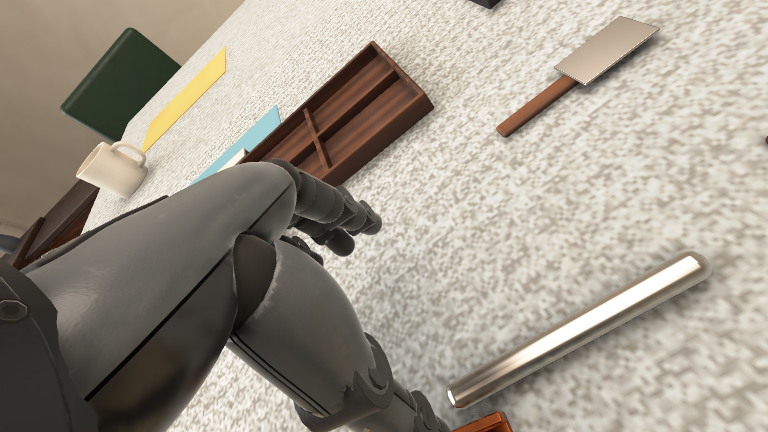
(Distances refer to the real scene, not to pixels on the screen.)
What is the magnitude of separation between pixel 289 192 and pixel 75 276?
6.6 cm

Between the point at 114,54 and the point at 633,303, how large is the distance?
204.7 cm

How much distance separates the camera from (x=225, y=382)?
11.98 inches

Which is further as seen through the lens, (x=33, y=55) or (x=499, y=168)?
(x=33, y=55)

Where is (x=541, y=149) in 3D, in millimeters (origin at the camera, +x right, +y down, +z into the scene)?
(109, -46, 239)

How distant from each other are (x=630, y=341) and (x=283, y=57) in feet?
2.20

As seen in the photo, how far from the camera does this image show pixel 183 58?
2.45 m

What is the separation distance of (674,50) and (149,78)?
6.559ft

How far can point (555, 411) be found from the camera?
16.5cm

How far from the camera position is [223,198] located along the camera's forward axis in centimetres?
8.9

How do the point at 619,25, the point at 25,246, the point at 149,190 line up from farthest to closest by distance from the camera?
1. the point at 25,246
2. the point at 149,190
3. the point at 619,25

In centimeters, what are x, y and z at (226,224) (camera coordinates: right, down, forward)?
(-3.8, 0.2, 8.2)

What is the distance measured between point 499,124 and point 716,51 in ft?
0.42

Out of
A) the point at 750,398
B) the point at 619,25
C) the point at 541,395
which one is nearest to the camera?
the point at 750,398

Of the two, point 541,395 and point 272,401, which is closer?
point 541,395

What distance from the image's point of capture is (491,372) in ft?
0.58

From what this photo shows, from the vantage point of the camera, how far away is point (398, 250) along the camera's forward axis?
267mm

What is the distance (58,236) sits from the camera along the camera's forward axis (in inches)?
74.04

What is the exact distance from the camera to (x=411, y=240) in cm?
26.5

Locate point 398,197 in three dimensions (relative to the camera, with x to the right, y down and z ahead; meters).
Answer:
(0.012, -0.016, 0.295)

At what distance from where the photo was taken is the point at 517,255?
0.698 feet

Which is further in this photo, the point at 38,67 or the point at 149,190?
the point at 38,67

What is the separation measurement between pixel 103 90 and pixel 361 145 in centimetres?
178.1
